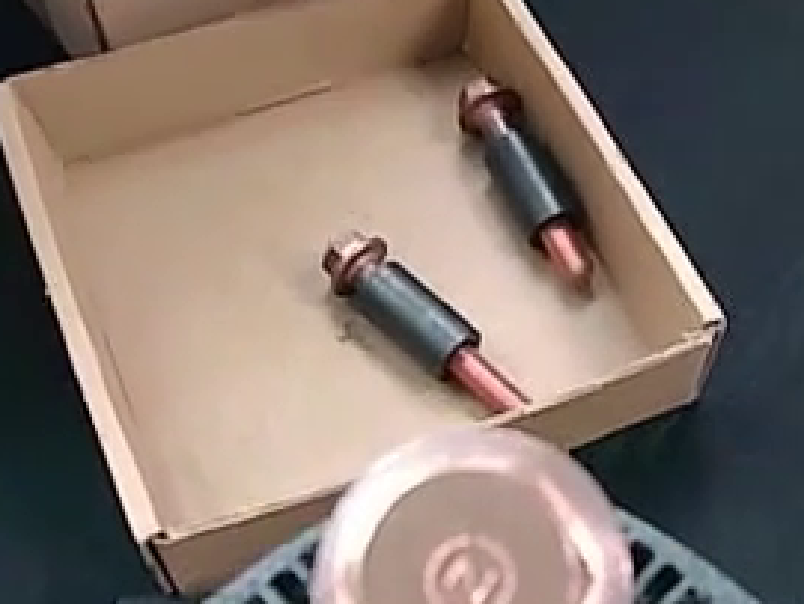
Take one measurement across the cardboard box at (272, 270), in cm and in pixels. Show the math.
Actual size ≈ 15.2 cm
Opposite edges: (68, 350), (613, 139)
Apparent size = √((613 − 68)² + (350 − 139)²) = 584 px
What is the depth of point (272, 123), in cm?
40.3
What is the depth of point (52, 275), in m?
0.339
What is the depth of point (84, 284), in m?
0.358
